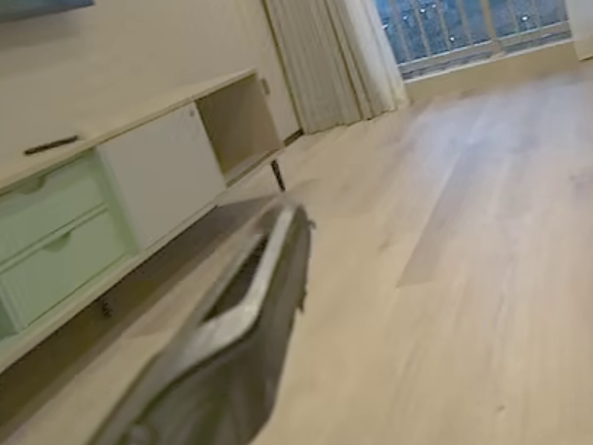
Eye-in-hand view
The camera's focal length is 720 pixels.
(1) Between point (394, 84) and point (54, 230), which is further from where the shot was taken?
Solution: Point (394, 84).
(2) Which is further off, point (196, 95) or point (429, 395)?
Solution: Point (196, 95).
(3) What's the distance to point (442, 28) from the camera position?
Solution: Around 3.95 metres.
